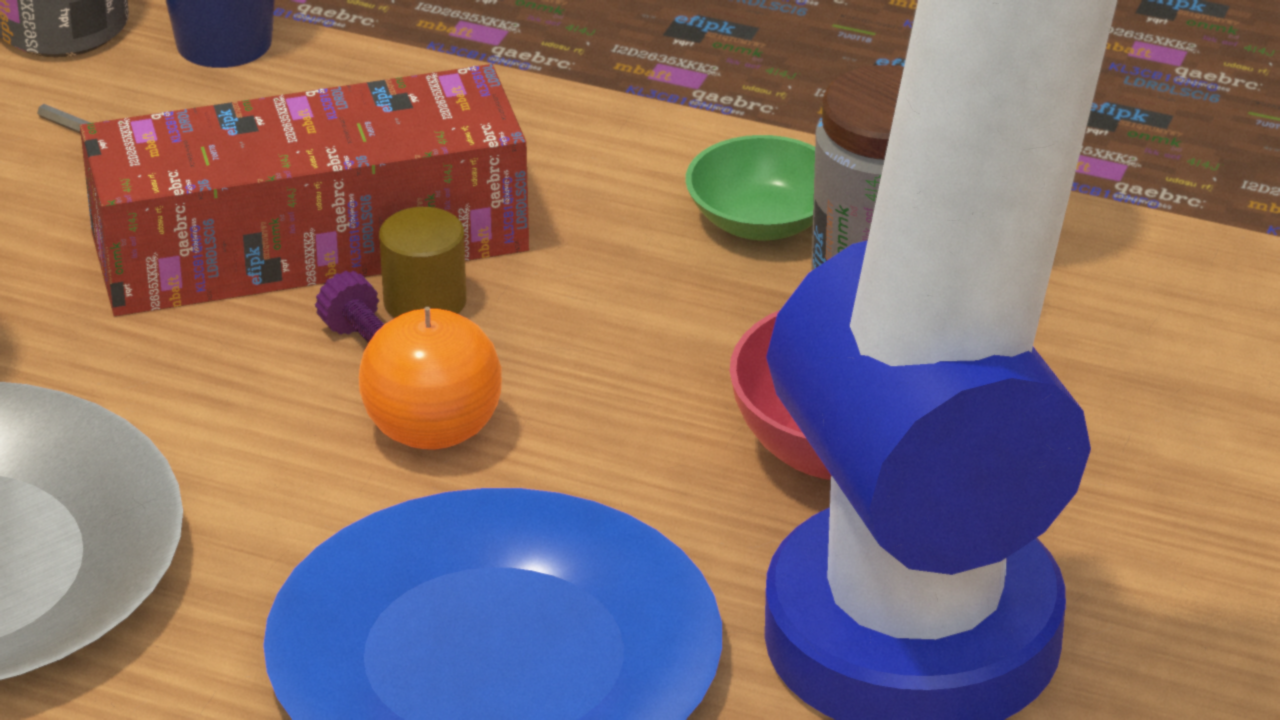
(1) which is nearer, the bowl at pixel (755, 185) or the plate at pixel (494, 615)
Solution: That would be the plate.
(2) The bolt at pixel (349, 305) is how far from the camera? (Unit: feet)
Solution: I'd say 5.9 feet.
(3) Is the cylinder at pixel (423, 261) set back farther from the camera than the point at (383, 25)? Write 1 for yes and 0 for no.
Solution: 0
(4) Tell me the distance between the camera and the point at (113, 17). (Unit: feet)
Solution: I'd estimate 6.6 feet.
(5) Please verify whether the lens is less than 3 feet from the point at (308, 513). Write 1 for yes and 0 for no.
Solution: 0
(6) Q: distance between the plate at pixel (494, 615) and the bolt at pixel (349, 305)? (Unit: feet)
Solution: That's roughly 0.7 feet.
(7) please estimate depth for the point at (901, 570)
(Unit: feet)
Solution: Its depth is about 5.1 feet.
